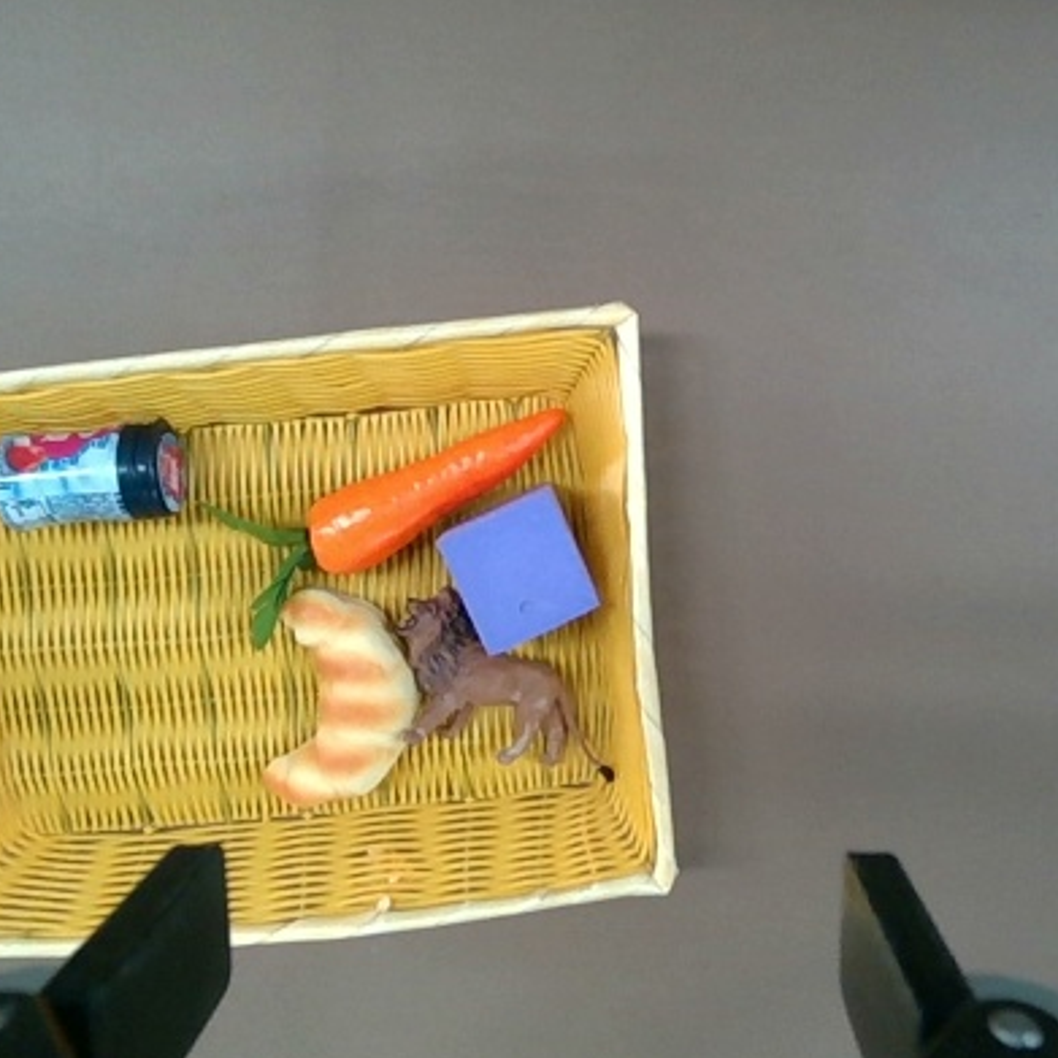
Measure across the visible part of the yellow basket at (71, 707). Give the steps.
True size: about 28.9 cm
Edges: (214, 351), (282, 940)
Size in the image = sqrt((282 - 214)^2 + (940 - 351)^2) = 593 px
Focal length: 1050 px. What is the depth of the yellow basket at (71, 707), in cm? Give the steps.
Distance = focal length * true size / size in the image = 1050 * 28.9 / 593 = 51.2 cm
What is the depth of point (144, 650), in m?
0.554
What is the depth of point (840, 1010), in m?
0.597
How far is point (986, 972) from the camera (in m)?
0.594
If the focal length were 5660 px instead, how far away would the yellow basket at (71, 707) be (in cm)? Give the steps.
Distance = focal length * true size / size in the image = 5660 * 28.9 / 593 = 275.8 cm
